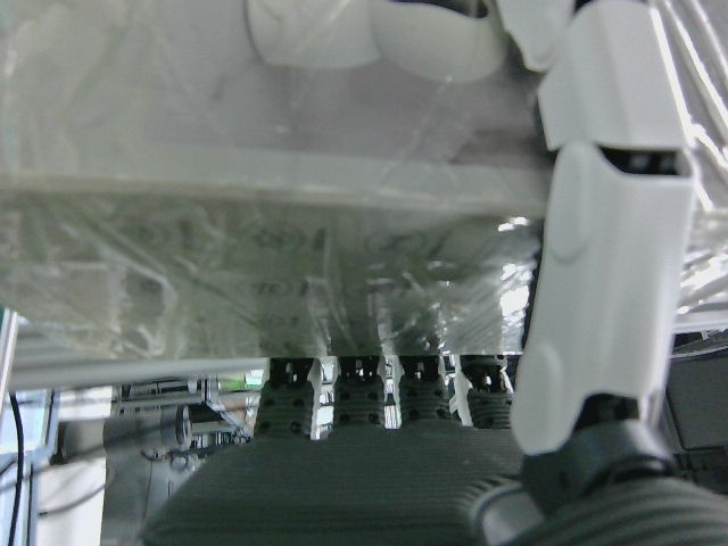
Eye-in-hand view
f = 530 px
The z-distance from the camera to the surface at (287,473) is 13.6 cm.
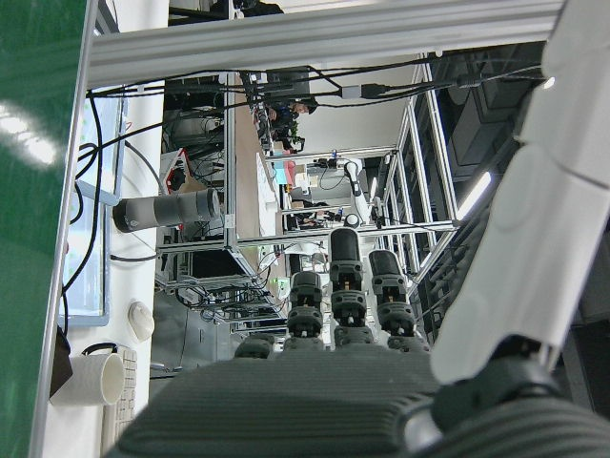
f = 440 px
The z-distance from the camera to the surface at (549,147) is 17.2 cm.
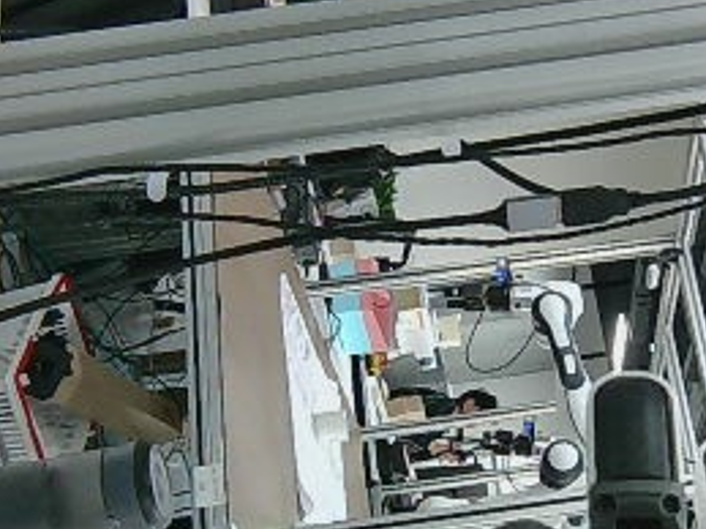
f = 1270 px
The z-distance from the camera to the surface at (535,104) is 55.1 cm.
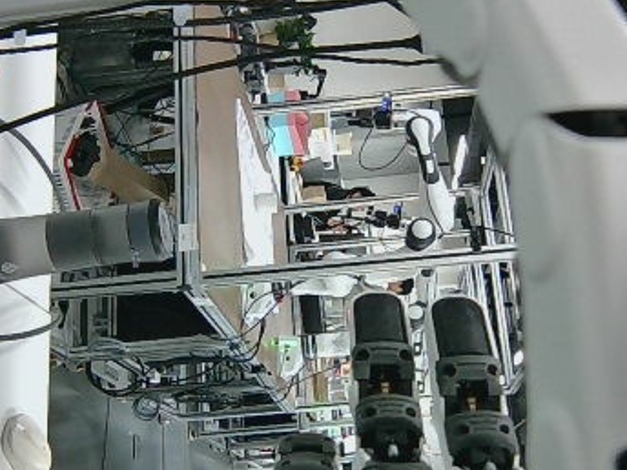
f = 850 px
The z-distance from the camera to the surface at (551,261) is 15.6 cm.
